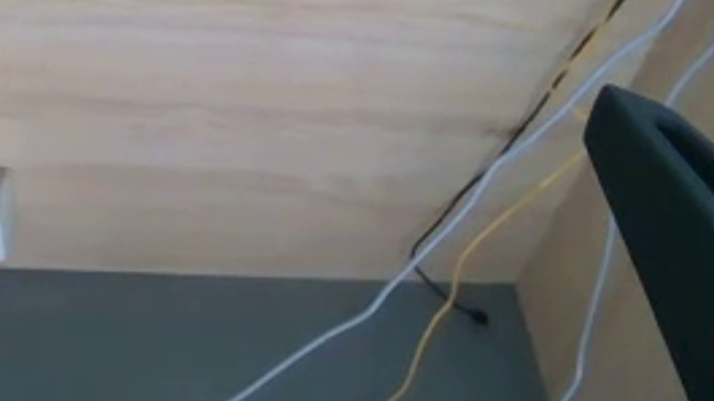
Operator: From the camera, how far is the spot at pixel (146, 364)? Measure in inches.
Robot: around 44.6 in
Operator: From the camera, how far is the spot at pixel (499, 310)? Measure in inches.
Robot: around 51.2 in
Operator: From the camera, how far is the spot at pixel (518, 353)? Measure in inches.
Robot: around 49.9 in
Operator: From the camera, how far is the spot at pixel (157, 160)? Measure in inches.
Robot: around 41.6 in
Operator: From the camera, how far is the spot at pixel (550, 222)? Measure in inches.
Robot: around 48.7 in
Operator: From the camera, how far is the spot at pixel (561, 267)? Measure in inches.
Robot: around 47.9 in
